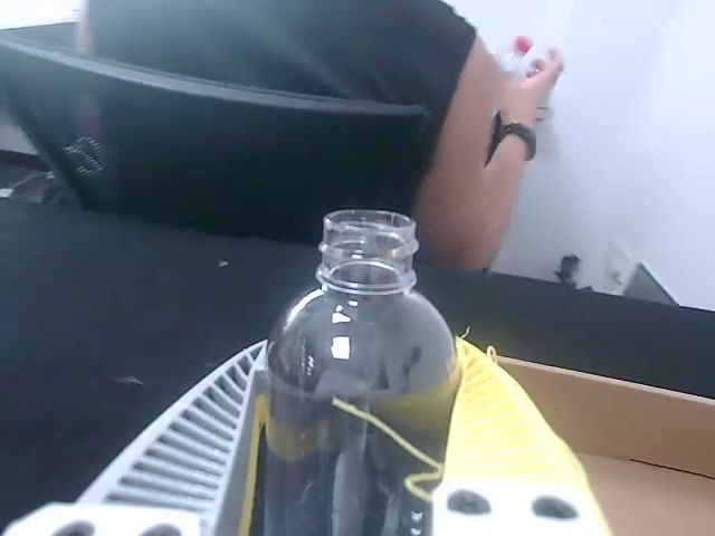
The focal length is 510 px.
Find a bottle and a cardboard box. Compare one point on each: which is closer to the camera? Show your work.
Bottle: pixel (363, 341), depth: about 10.1 cm
Cardboard box: pixel (641, 440), depth: about 28.7 cm
Compare the depths: 10.1 < 28.7
Answer: bottle
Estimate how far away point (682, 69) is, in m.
1.072
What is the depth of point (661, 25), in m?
1.118
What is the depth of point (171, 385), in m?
0.327
